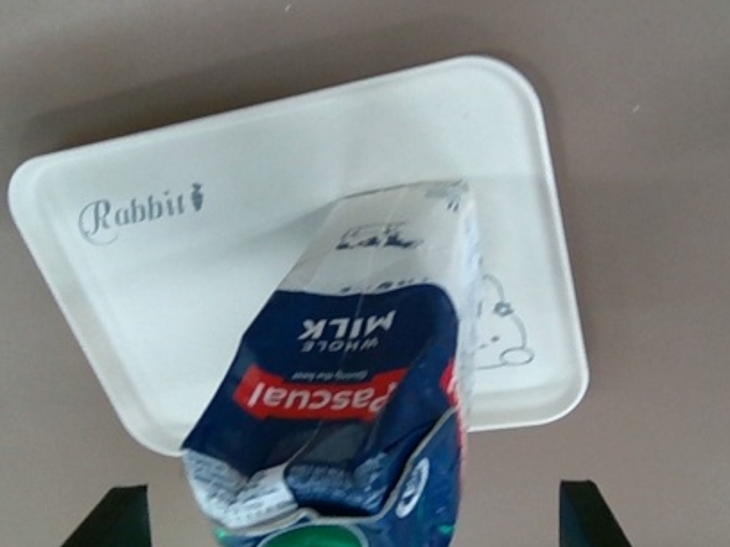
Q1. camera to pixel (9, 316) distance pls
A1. Around 46.4 cm.

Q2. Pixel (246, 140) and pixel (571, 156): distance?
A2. Around 16.6 cm.

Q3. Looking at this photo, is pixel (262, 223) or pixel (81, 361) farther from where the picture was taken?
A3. Pixel (81, 361).

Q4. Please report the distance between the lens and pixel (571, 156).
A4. Around 33.8 cm.

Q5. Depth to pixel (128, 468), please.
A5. Around 51.4 cm.

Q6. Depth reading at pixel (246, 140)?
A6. Around 36.2 cm.

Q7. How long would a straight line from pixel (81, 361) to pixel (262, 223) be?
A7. Around 17.8 cm.

